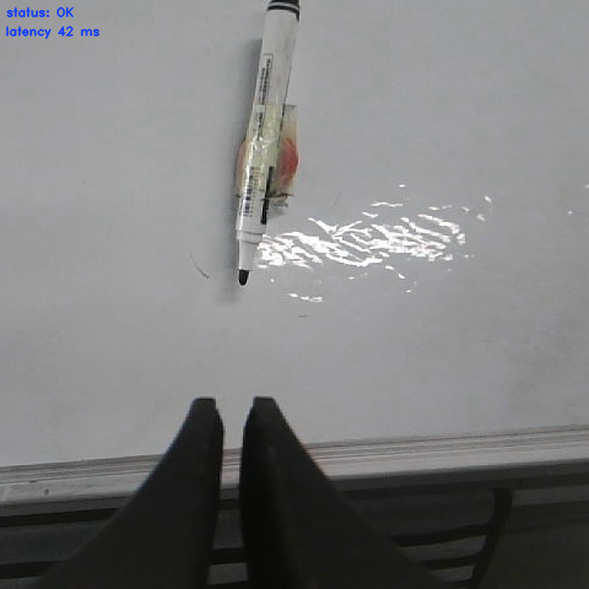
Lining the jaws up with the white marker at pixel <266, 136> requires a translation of 0.02 m to the right and 0.03 m up.
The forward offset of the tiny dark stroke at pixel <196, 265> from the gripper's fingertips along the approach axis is 0.19 m.
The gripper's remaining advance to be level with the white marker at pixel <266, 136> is 0.19 m.
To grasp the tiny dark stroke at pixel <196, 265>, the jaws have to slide left.
